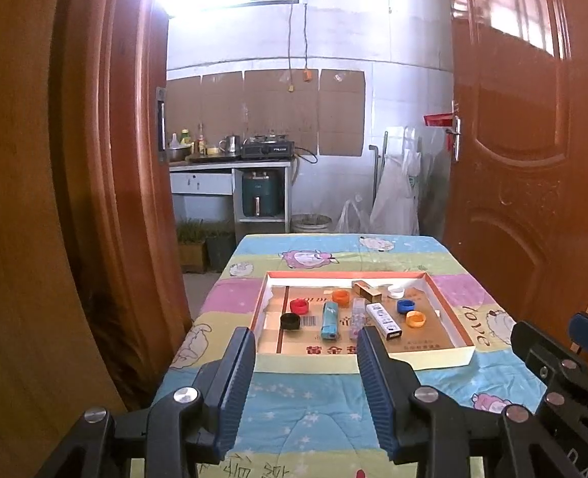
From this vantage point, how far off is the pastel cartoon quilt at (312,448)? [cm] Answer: 25.7 centimeters
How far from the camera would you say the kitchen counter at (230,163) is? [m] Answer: 1.792 meters
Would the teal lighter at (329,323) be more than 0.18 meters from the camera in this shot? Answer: yep
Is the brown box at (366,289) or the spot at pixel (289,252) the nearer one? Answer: the brown box at (366,289)
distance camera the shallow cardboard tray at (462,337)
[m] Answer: 0.377 meters
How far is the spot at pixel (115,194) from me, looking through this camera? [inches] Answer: 11.3 inches
